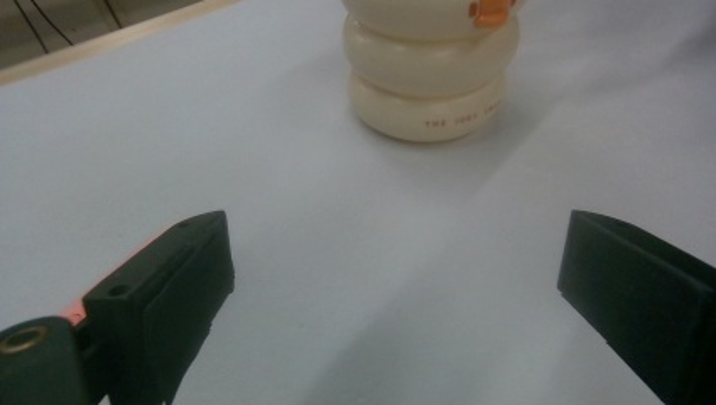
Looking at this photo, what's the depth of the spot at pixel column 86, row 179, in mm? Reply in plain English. The distance between the lens and the spot at pixel column 86, row 179 is 227 millimetres.
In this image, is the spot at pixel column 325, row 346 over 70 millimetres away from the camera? yes
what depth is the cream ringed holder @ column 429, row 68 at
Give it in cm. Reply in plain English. In camera coordinates, the cream ringed holder @ column 429, row 68 has a depth of 18.4 centimetres.
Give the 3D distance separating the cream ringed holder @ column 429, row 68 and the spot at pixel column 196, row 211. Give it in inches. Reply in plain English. The distance separating the cream ringed holder @ column 429, row 68 and the spot at pixel column 196, row 211 is roughly 5.8 inches.
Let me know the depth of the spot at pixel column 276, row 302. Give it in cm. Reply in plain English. The spot at pixel column 276, row 302 appears at a camera distance of 16.5 centimetres.
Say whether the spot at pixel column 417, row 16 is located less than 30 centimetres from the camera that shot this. yes
